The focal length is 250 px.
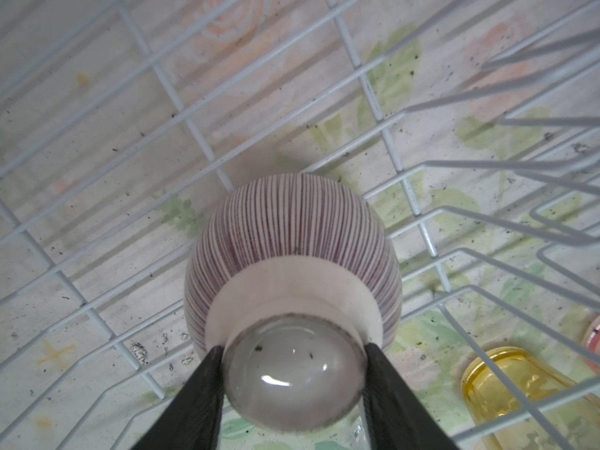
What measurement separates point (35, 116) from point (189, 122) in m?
0.088

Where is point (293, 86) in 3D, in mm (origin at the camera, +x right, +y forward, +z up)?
(-4, 138, 72)

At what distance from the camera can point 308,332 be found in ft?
0.276

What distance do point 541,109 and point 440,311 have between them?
13.0 cm

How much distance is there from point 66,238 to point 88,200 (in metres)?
0.030

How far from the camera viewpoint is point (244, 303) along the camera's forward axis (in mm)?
90

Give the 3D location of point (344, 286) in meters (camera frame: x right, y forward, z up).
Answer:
(0.016, 0.094, -0.021)

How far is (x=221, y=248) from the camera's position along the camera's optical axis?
0.329ft

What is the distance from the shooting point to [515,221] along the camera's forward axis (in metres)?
0.165

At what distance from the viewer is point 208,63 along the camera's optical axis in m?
0.133

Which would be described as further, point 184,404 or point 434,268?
point 434,268

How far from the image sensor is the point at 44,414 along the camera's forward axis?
0.196 metres

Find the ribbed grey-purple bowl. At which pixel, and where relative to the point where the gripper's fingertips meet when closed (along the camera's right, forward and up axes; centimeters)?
(291, 233), offset (-0.1, 0.1, 4.5)

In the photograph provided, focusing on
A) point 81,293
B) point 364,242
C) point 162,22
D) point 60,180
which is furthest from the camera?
point 81,293

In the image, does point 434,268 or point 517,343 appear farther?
point 517,343

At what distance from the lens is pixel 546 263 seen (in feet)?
0.573

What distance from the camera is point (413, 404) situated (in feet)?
0.225

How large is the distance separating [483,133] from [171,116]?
181mm
